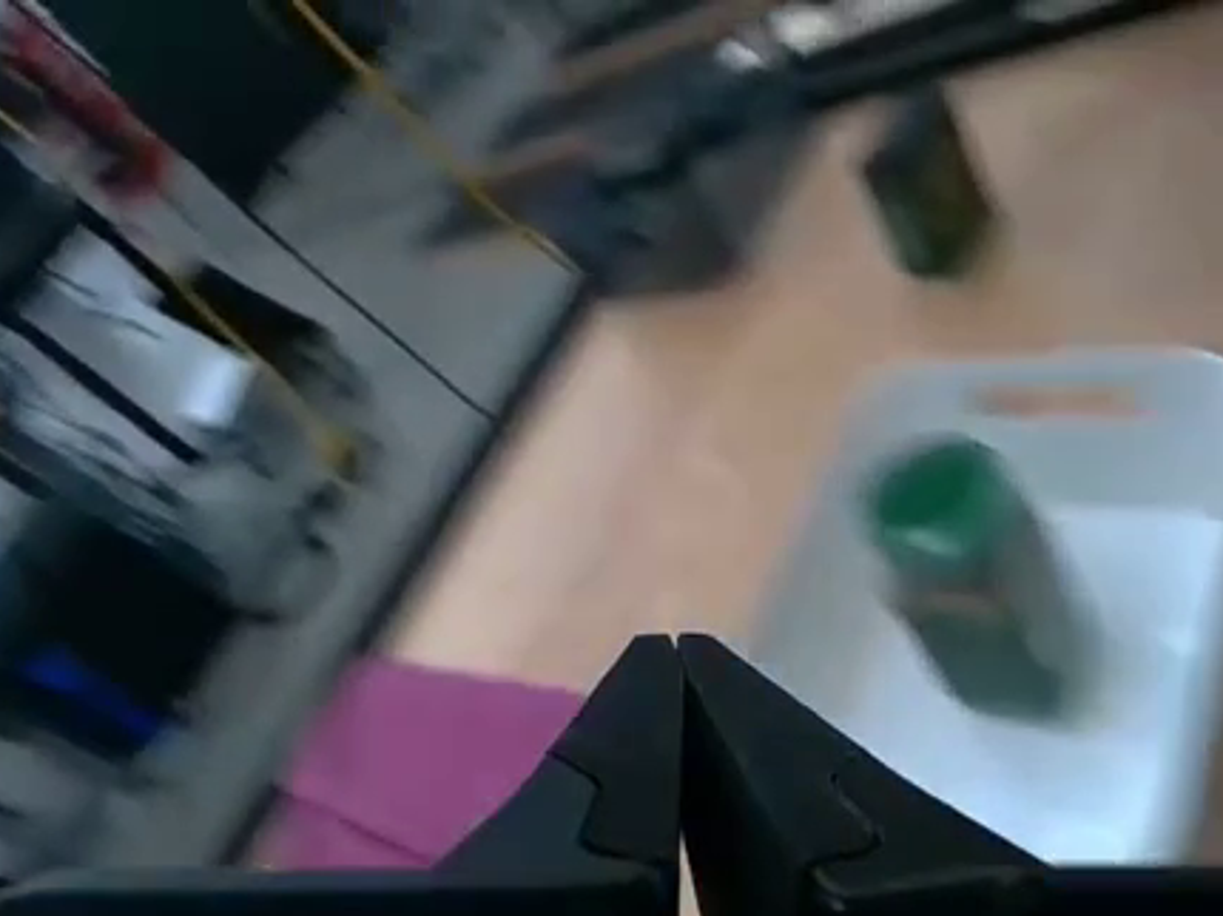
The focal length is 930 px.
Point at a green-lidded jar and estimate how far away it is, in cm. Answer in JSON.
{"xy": [985, 607], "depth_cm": 27.3}
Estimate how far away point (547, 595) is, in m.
0.533
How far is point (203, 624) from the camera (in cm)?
248.5
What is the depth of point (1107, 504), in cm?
34.5
